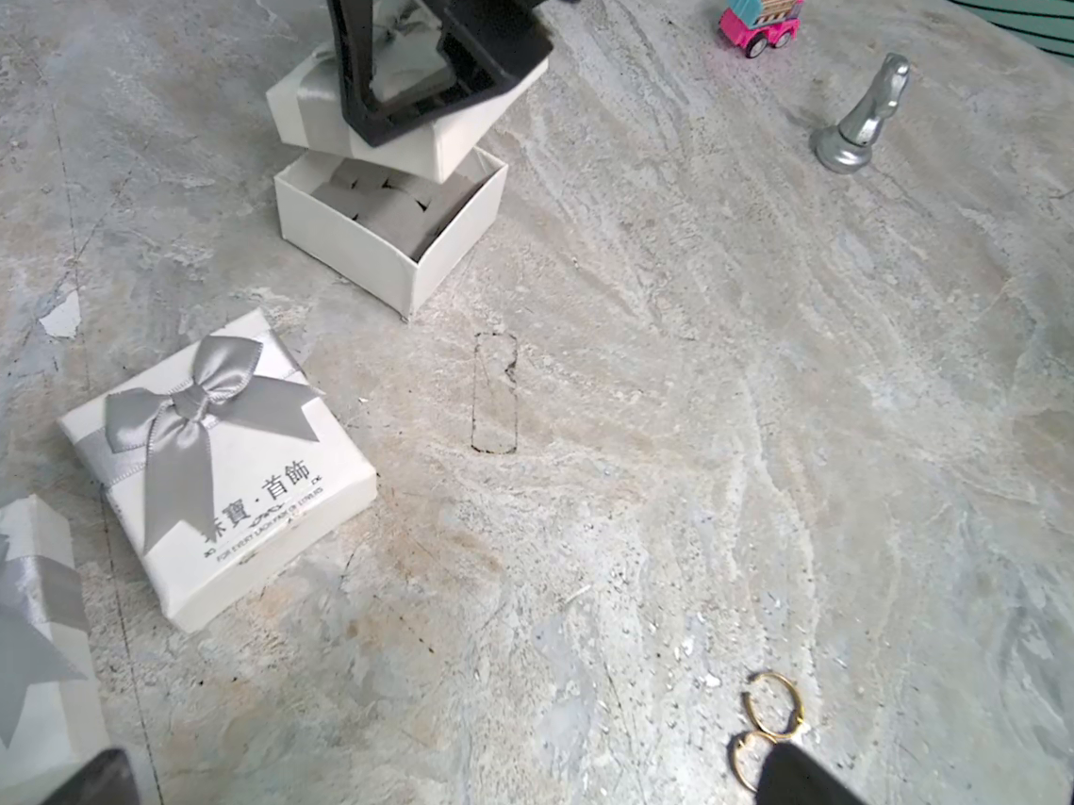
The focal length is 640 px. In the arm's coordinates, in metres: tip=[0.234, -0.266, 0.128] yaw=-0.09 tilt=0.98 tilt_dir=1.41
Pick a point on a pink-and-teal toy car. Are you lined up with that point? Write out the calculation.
Pink-and-teal toy car: at (761, 15)
Spot straight below the gripper: (412, 772)
Gap right in the image ~ 0.196 m
Gap up in the image ~ 0.364 m
Image right, in the arm's axes = (cos(yaw), sin(yaw)) = (cos(-0.09), sin(-0.09)) = (0.996, -0.090)
Image up, in the arm's axes = (-sin(yaw), cos(yaw)) = (0.090, 0.996)
Move = gap right * image right + gap up * image up = 0.196 * (0.996, -0.090) + 0.364 * (0.090, 0.996) = (0.228, 0.345) m
Goal = tip + move = (0.234, -0.266) + (0.228, 0.345) = (0.462, 0.079) m
Length of the move = sqrt(0.228**2 + 0.345**2) = 0.414 m
Lined up (within 0.02 m)? 0.414 >= 0.02, so no
